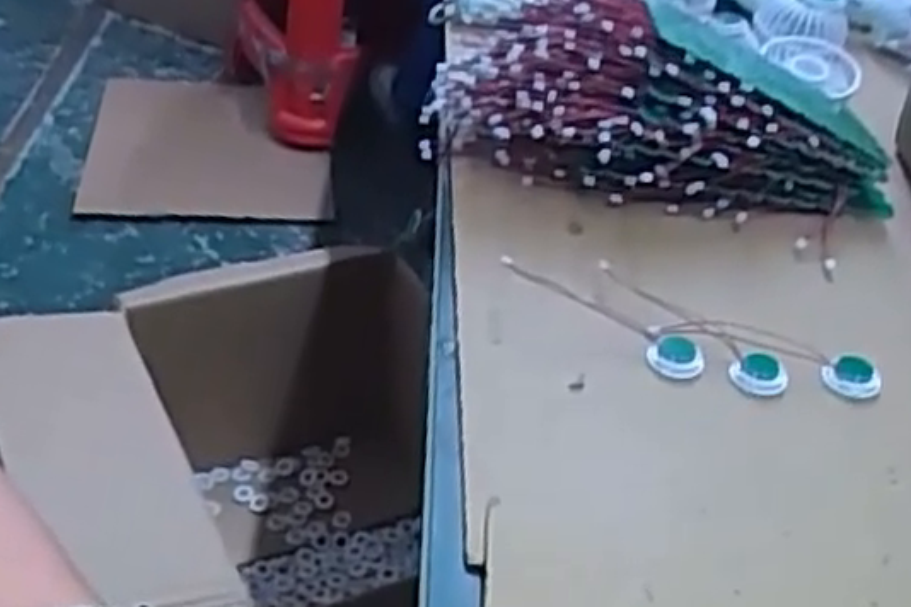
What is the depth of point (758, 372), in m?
0.482
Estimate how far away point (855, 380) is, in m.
0.481
